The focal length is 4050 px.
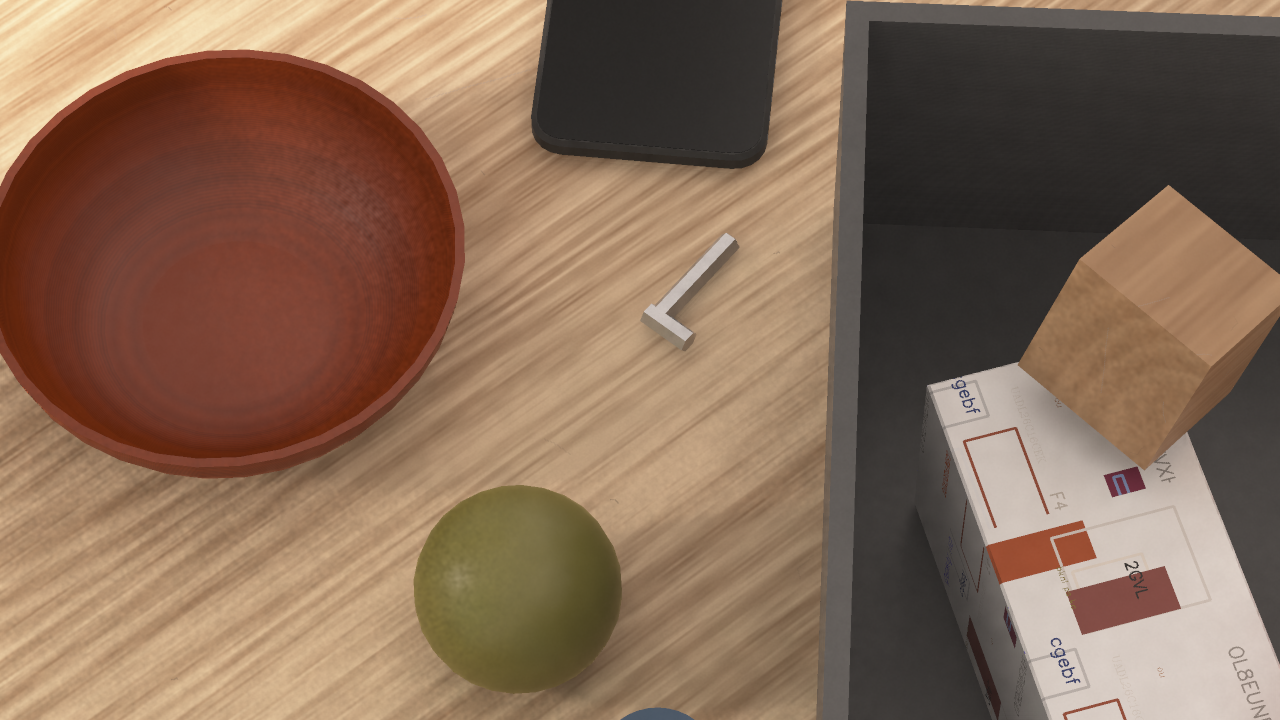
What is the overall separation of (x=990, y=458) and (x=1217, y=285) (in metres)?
0.085

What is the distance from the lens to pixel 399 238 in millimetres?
1295

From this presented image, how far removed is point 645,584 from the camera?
1253 mm

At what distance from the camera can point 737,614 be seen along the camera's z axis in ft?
4.094

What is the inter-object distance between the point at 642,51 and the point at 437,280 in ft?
0.392

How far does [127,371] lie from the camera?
50.64 inches

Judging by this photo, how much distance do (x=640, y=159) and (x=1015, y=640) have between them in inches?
9.63

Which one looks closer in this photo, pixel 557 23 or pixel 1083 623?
pixel 1083 623

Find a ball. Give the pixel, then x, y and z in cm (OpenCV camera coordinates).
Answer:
(517,589), at (-3.6, 6.7, 118.7)

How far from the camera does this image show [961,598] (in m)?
1.225

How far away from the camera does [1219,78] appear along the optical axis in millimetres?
1228

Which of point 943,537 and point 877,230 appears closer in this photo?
point 943,537

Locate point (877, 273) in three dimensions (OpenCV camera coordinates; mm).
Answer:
(76, -28, 1303)

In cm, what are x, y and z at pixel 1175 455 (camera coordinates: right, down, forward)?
(15.6, 2.8, 118.3)

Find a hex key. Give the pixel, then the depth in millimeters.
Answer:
[686, 291], 1297 millimeters

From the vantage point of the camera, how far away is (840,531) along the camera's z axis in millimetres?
1127

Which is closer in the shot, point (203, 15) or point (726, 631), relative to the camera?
point (726, 631)

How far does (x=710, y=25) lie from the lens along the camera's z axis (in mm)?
1344

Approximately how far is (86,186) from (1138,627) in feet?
1.228
